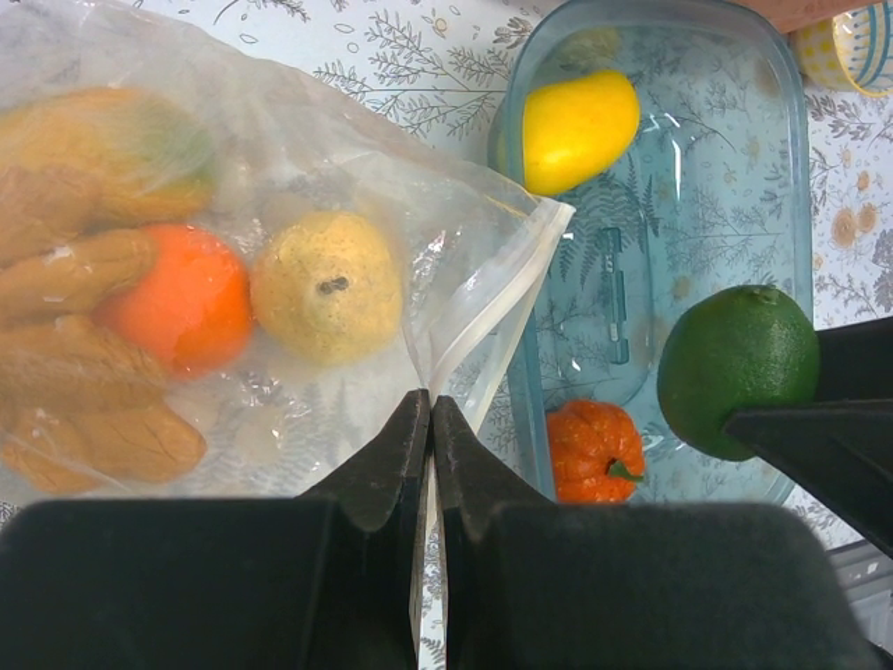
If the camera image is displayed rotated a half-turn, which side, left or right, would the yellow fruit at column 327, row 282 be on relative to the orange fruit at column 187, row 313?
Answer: Left.
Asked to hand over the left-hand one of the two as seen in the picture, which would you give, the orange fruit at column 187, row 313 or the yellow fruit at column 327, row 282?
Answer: The orange fruit.
